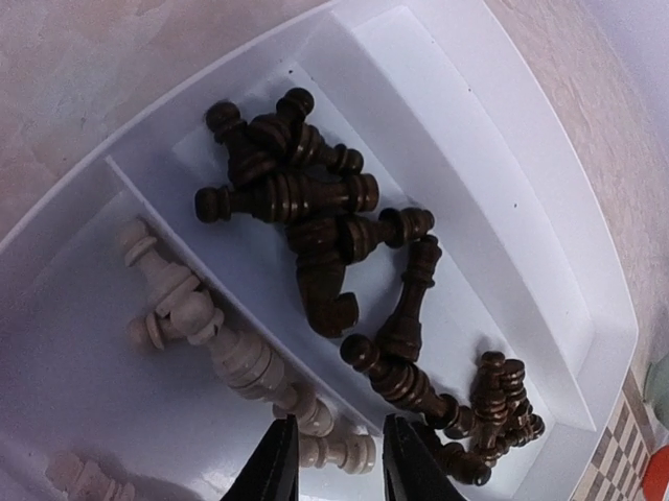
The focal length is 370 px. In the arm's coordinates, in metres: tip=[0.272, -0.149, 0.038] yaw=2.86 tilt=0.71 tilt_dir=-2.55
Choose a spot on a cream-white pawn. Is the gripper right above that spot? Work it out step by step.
Cream-white pawn: at (353, 453)
Spot straight below the gripper: (313, 414)
Offset right in the image ≈ 0.016 m
Offset up in the image ≈ -0.019 m
Image right, in the arm's axes = (cos(yaw), sin(yaw)) = (cos(2.86), sin(2.86)) = (-0.961, 0.278)
Image up, in the arm's axes = (-sin(yaw), cos(yaw)) = (-0.278, -0.961)
Move = offset right · image right + offset up · image up = 0.016 · (-0.961, 0.278) + (-0.019) · (-0.278, -0.961) = (-0.010, 0.023) m
New position = tip + move = (0.272, -0.149) + (-0.010, 0.023) = (0.262, -0.126) m
Length of the move = √((-0.010)² + 0.023²) = 0.025 m
Lined up (within 0.02 m)? 0.025 ≥ 0.02, so no
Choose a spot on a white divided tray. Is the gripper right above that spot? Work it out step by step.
White divided tray: at (423, 86)
Spot straight below the gripper: (313, 414)
Offset right in the image ≈ 0.061 m
Offset up in the image ≈ 0.129 m
Image right, in the arm's axes = (cos(yaw), sin(yaw)) = (cos(2.86), sin(2.86)) = (-0.961, 0.278)
Image up, in the arm's axes = (-sin(yaw), cos(yaw)) = (-0.278, -0.961)
Move = offset right · image right + offset up · image up = 0.061 · (-0.961, 0.278) + 0.129 · (-0.278, -0.961) = (-0.094, -0.107) m
New position = tip + move = (0.272, -0.149) + (-0.094, -0.107) = (0.178, -0.256) m
Length of the move = √((-0.094)² + (-0.107)²) = 0.142 m
Lined up (within 0.02 m)? 0.142 ≥ 0.02, so no
